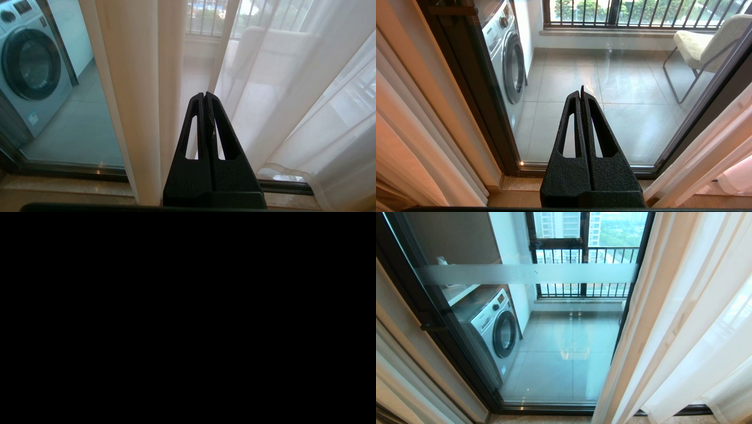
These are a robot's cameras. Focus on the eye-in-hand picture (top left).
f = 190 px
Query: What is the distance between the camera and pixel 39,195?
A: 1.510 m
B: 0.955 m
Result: B
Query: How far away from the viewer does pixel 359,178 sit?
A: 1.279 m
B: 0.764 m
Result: B
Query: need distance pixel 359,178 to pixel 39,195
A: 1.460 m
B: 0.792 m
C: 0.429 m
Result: A
